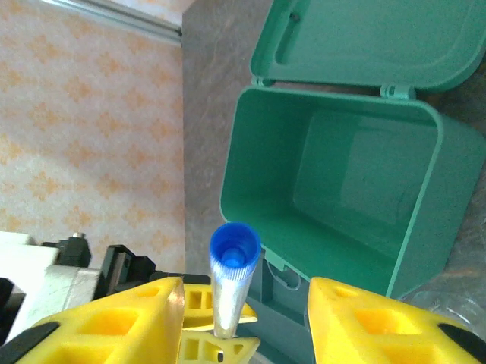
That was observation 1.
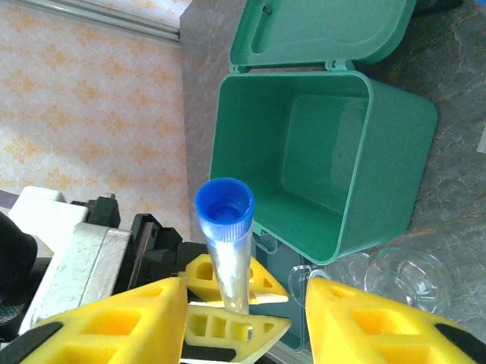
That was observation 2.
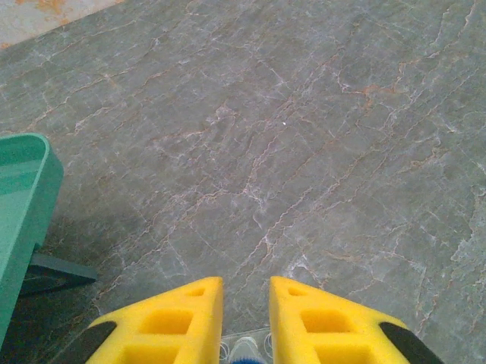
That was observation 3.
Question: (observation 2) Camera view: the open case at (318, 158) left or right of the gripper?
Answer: Looks like right.

